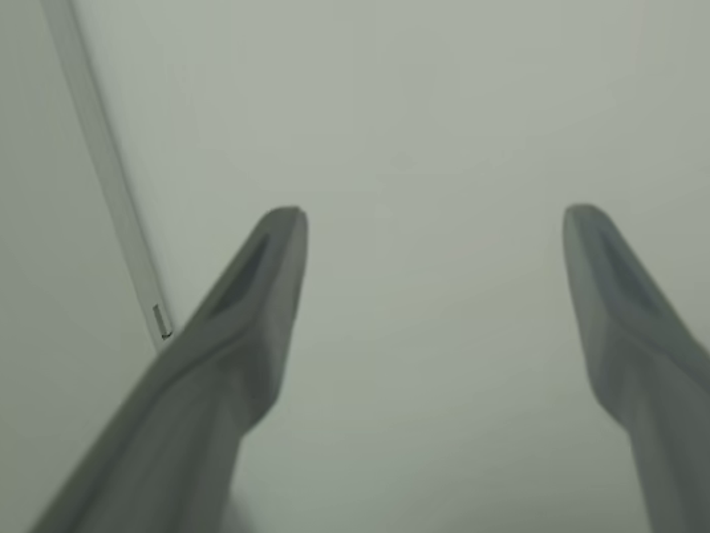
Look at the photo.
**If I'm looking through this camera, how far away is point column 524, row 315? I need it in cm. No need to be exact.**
54 centimetres.

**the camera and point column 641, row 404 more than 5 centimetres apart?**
Yes.

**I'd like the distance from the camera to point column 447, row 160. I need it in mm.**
521 millimetres.

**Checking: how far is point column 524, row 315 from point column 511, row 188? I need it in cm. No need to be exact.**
11 centimetres.

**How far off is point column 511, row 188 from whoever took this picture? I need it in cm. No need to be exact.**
51 centimetres.

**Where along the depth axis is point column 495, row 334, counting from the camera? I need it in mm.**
561 millimetres.

